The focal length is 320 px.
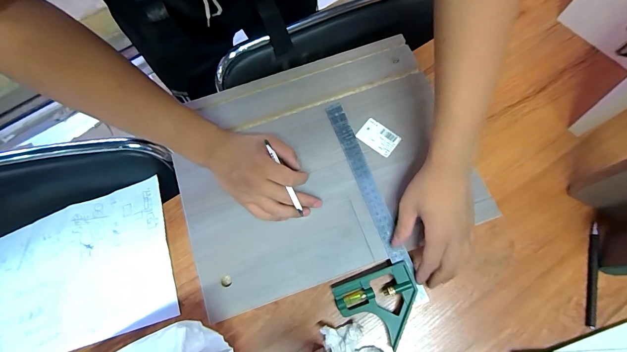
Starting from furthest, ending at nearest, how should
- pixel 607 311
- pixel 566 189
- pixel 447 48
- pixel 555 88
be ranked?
pixel 555 88 → pixel 566 189 → pixel 607 311 → pixel 447 48

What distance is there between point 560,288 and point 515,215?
0.351 ft

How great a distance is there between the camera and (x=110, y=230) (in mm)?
471

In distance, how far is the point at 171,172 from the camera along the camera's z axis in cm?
49.6

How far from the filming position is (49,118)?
4.280ft

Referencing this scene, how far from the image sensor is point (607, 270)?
41.3 cm

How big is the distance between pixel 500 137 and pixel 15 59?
23.71 inches

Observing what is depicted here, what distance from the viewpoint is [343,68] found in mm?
525

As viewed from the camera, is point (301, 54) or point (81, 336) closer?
point (81, 336)

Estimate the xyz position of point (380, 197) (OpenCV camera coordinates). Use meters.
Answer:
(0.094, 0.030, 0.447)

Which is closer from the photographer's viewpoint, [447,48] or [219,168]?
[447,48]

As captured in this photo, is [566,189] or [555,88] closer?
[566,189]

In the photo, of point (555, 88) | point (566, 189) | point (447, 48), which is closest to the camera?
point (447, 48)

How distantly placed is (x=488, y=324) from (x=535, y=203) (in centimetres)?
18.2

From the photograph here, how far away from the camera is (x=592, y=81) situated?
51.0 centimetres

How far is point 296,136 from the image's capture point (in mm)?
500

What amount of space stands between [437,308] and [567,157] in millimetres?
300

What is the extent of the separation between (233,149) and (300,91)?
0.164 m

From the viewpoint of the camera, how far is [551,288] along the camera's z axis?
0.427 metres

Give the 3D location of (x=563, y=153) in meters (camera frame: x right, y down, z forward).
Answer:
(0.375, -0.035, 0.479)

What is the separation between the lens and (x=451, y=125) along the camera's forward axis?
0.344 meters

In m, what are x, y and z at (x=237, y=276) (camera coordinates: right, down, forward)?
(-0.102, 0.135, 0.429)

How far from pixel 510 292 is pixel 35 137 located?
65.56 inches
